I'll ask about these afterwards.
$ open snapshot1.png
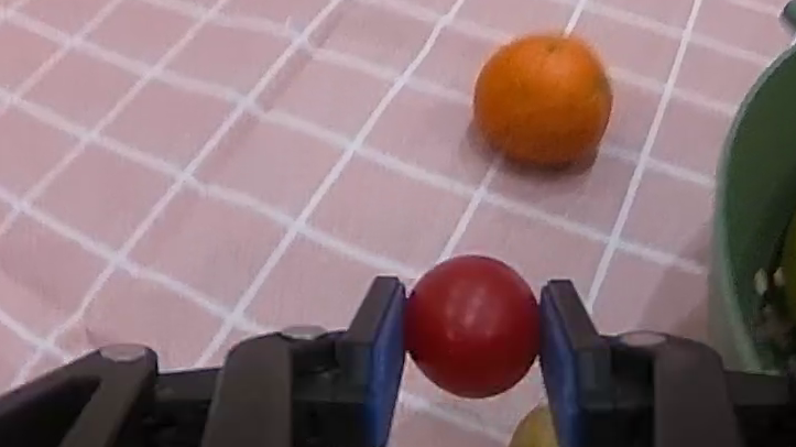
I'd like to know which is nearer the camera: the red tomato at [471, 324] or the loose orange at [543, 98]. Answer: Between the red tomato at [471, 324] and the loose orange at [543, 98], the one that comes first in depth is the red tomato.
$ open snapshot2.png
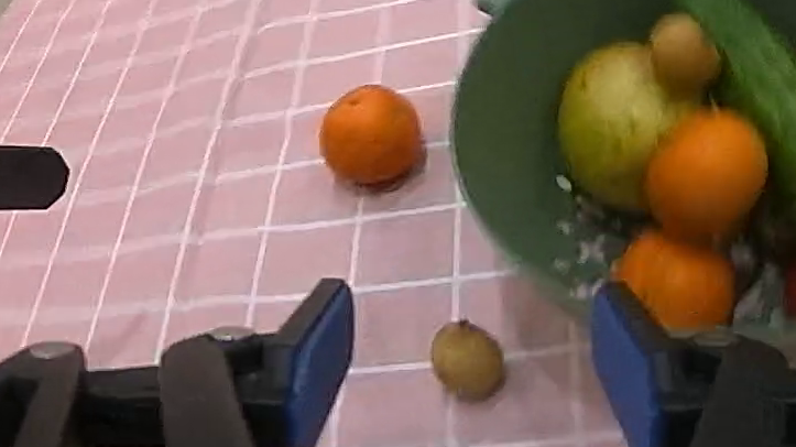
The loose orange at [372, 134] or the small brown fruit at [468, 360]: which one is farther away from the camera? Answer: As for the loose orange at [372, 134] and the small brown fruit at [468, 360], the farther away is the loose orange.
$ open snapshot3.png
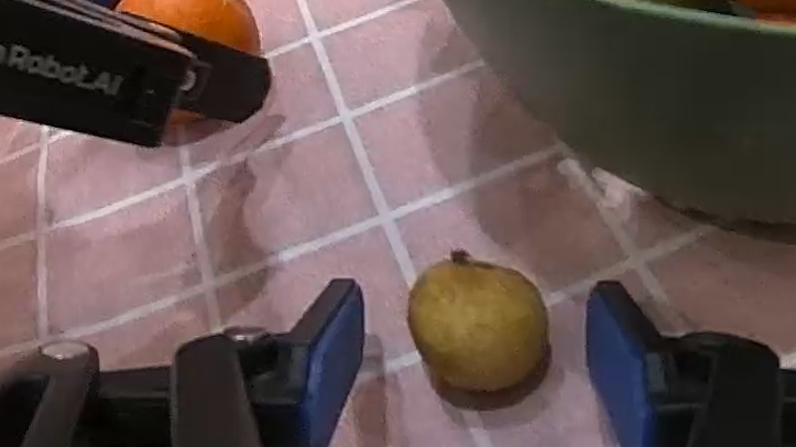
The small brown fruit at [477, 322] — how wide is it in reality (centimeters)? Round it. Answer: Measured across, the small brown fruit at [477, 322] comes to 3 centimeters.
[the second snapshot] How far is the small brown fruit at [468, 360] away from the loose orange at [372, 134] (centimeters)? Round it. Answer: Taking depth into account, the small brown fruit at [468, 360] and the loose orange at [372, 134] are 12 centimeters apart.
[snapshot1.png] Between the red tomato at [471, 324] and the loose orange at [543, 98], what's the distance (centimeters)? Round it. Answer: The actual distance between the red tomato at [471, 324] and the loose orange at [543, 98] is close to 14 centimeters.
